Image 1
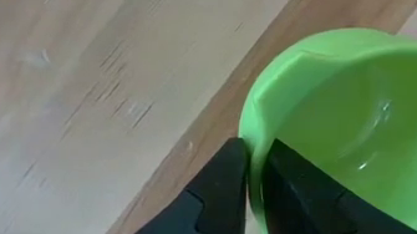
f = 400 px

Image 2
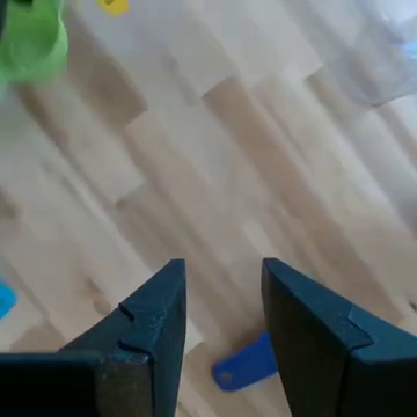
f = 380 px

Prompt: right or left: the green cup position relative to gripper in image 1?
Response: right

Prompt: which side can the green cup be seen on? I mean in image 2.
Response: left

